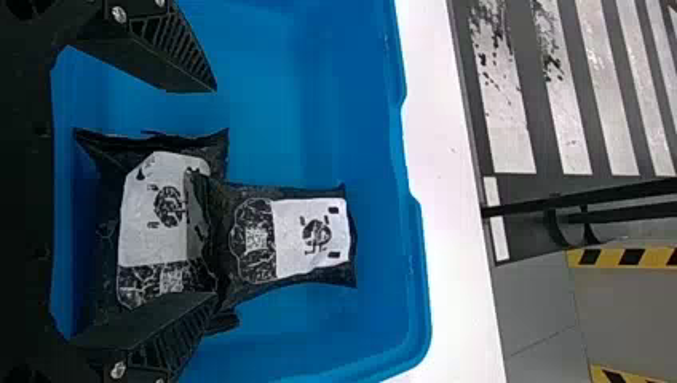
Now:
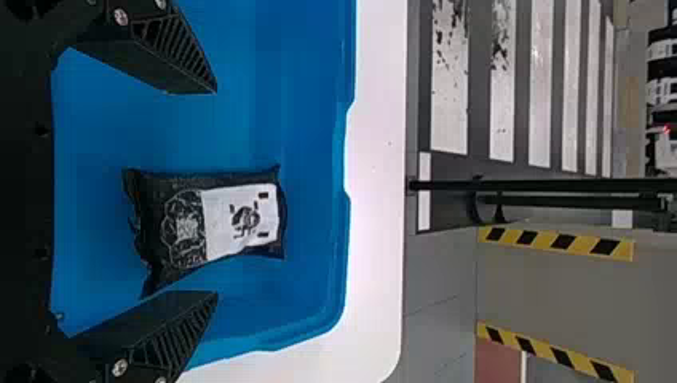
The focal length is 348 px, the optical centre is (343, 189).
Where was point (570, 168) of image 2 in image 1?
[666, 172]
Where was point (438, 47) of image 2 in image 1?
[483, 69]
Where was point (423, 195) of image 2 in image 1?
[496, 222]
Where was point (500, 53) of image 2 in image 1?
[552, 64]
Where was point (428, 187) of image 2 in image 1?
[500, 213]
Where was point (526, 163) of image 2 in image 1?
[608, 174]
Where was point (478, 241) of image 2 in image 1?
[569, 267]
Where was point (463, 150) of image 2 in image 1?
[532, 169]
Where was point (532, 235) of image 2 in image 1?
[638, 253]
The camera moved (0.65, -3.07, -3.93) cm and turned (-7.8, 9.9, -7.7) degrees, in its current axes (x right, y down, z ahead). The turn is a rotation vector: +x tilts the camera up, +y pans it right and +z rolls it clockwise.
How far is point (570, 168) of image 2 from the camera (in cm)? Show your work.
Match in image 1: (666, 172)
Lens distortion: small
With the camera's turn undone = (666, 172) rotated by (7.8, -9.9, 7.7) degrees = (573, 164)
Shift in y = 164 - 168 = -4 px, too small to triangulate
Depth: about 368.6 cm
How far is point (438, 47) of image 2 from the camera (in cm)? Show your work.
Match in image 1: (483, 69)
Lens distortion: small
With the camera's turn undone = (483, 69) rotated by (7.8, -9.9, 7.7) degrees = (440, 38)
Shift in y = 38 - 47 = -9 px, too small to triangulate
Depth: about 189.0 cm
